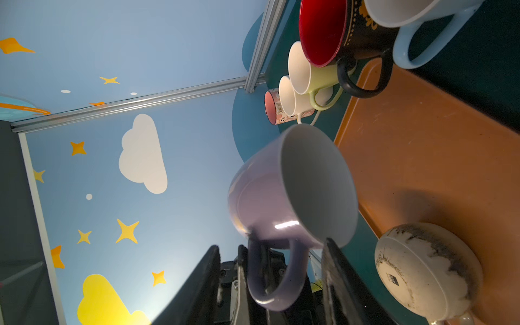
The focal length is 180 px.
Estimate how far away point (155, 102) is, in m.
0.737
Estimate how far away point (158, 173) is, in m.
0.743
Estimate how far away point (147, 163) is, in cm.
73.7
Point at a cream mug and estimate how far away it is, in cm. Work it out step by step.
Pixel: (424, 270)
Opposite edges: (406, 308), (455, 235)
Size in pixels = sqrt((455 - 406)^2 + (308 - 235)^2) = 88 px
Real size: about 10.6 cm
Depth = focal length * real size / size in pixels = 180 * 10.6 / 88 = 21.7 cm
